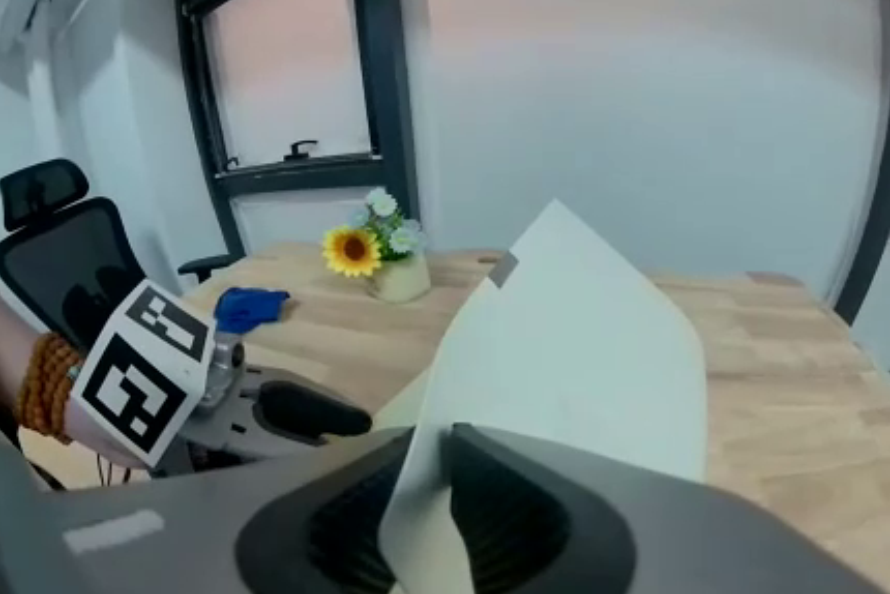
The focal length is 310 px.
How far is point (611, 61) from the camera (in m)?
0.67
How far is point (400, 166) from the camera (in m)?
0.88
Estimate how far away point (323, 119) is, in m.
0.95
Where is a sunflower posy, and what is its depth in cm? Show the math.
Location: (357, 239)
Edges: (342, 272), (402, 215)
Span in pixels = sqrt((402 - 342)**2 + (272 - 215)**2) = 83 px
Actual span ~ 13.3 cm
Distance = focal length * actual span / span in pixels = 310 * 13.3 / 83 = 49.7 cm
